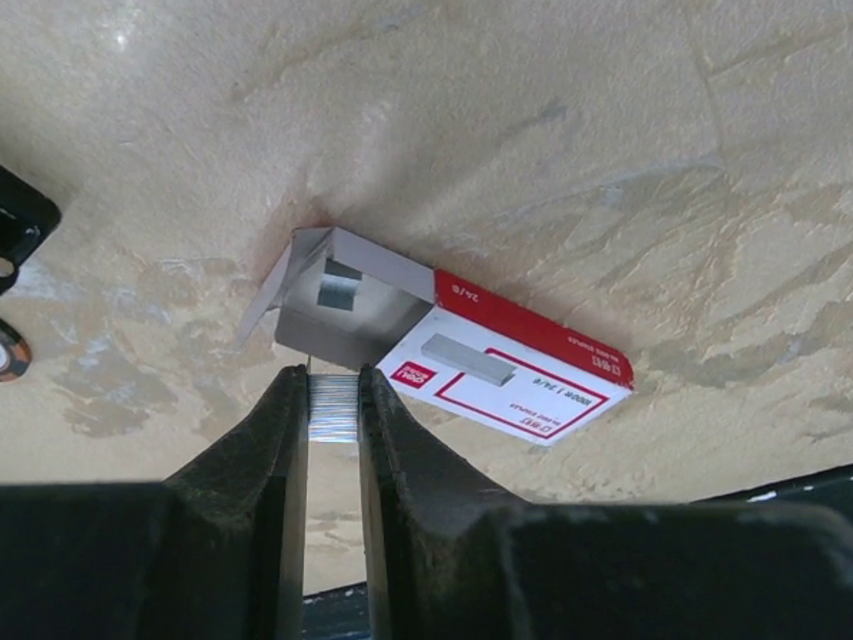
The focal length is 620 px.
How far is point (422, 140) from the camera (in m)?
0.14
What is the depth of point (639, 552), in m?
0.03
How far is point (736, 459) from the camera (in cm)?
22.2
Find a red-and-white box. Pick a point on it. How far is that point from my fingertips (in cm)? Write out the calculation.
Where the fingertips would meet: pixel (333, 416), depth ~ 14.8 cm
Red-and-white box: pixel (474, 355), depth ~ 16.7 cm
Forward = object depth - fingertip depth = 16.7 - 14.8 = 1.9 cm
Right of the fingertips ~ 3.8 cm
Down from the fingertips ~ -1.3 cm
Total distance = sqrt(forward**2 + right**2 + down**2) = sqrt(1.9**2 + 3.8**2 + (-1.3)**2) = 4.4 cm
